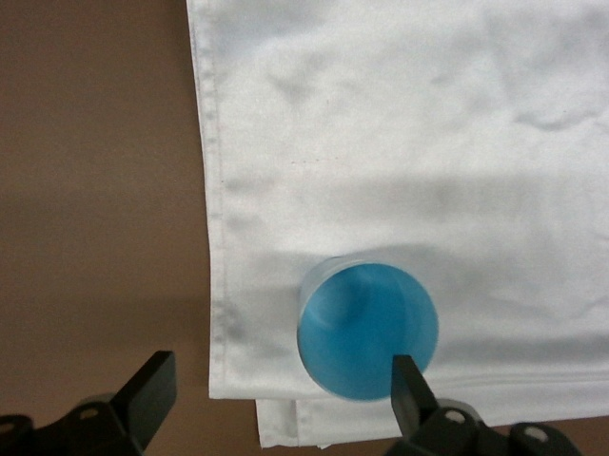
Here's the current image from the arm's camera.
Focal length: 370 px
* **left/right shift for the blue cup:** Right by 53 millimeters
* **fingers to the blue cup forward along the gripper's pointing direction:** 103 millimeters
